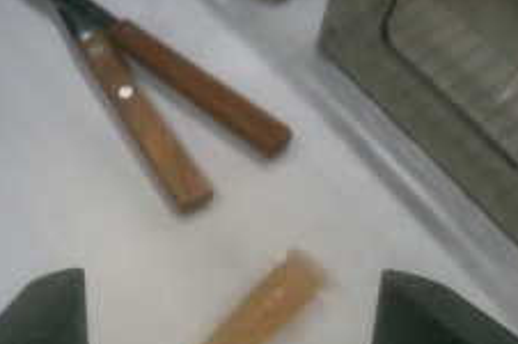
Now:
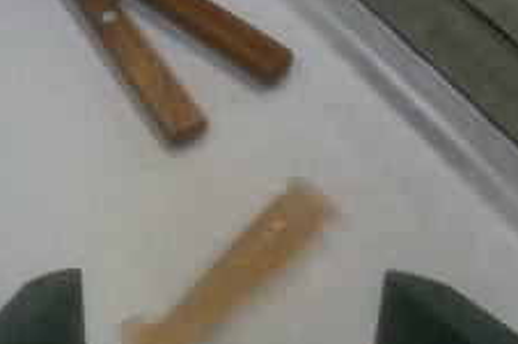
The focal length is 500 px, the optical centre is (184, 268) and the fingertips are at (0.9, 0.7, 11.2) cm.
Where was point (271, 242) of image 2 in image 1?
[272, 309]
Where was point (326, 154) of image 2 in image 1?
[321, 224]
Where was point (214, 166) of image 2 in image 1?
[219, 232]
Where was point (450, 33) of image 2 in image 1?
[430, 115]
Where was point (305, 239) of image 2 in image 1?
[303, 304]
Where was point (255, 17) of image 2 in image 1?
[258, 93]
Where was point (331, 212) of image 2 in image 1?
[325, 279]
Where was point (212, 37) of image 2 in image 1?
[219, 114]
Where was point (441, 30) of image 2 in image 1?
[423, 113]
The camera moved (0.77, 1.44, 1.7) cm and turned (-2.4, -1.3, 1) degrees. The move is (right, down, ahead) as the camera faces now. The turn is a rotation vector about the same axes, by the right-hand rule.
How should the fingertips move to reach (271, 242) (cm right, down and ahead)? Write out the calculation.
Match in image 1: (272, 309)
Lens distortion: small
Without the rotation = (272, 309) rotated by (2.4, 1.3, -1) degrees = (284, 286)
Disparity in y = 286 - 242 = 44 px
Pixels from centre = 286 - 268 = 18 px
Depth = (focal length * move down - pixels from centre * move ahead) / disparity = (500 * 1.44 - 18 * 1.7) / 44 = (720 - 30.6) / 44 = 689.4 / 44 = 15.7 cm
Right of the camera = (x - centre x) * depth / focal length = (271 - 184) * 15.7 / 500 = 2.7 cm
Down from the camera = (y - centre y) * depth / focal length = (242 - 268) * 15.7 / 500 = -0.8 cm
From the fingertips = (right, down, depth) - fingertips = (2.7, -0.8, 15.7) - (0.9, 0.7, 11.2) = (1.8, -1.5, 4.5) cm
Is that point where the fingertips would close? no
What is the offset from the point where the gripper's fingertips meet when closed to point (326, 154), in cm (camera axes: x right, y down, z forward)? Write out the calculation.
Match in image 1: (321, 224)
Lens distortion: small
Without the rotation = (321, 224) rotated by (2.4, 1.3, -1) degrees = (333, 200)
Disparity in y = 200 - 154 = 46 px
Pixels from centre = 200 - 268 = -68 px
Depth = (focal length * move down - pixels from centre * move ahead) / disparity = (500 * 1.44 - (-68) * 1.7) / 46 = (720 - (-115.6)) / 46 = 835.6 / 46 = 18.2 cm
Right of the camera = (x - centre x) * depth / focal length = (326 - 184) * 18.2 / 500 = 5.2 cm
Down from the camera = (y - centre y) * depth / focal length = (154 - 268) * 18.2 / 500 = -4.1 cm
From the fingertips = (right, down, depth) - fingertips = (5.2, -4.1, 18.2) - (0.9, 0.7, 11.2) = (4.3, -4.8, 7.0) cm
Is that point where the fingertips would close? no
